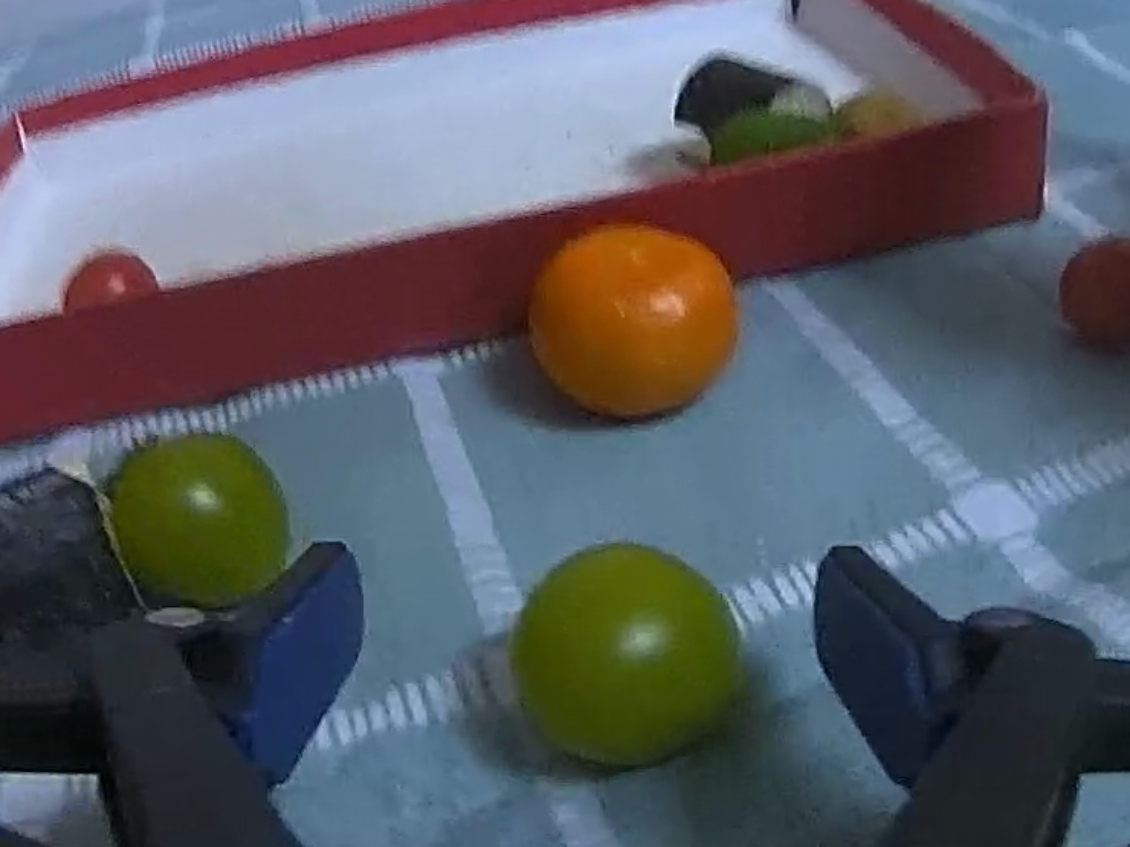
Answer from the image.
From the small red tomato at pixel (x=1117, y=284), which vertical direction in the image leads to the green fruit at pixel (x=623, y=649)? Say up or down. Format: JSON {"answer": "down"}
Thinking about the red box at pixel (x=370, y=188), would the green fruit at pixel (x=623, y=649) need to go farther away from the camera or closer to the camera to end up in the same spot? Format: JSON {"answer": "farther"}
The green fruit at pixel (x=623, y=649) wider than 20 millimeters? Format: JSON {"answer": true}
Seen from the wrist camera, is moving the green fruit at pixel (x=623, y=649) toward the small red tomato at pixel (x=1117, y=284) a move to the right or to the left? Format: JSON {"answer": "right"}
The red box at pixel (x=370, y=188) is where the small red tomato at pixel (x=1117, y=284) has to end up. Which way does it move, left or right? Format: JSON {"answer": "left"}
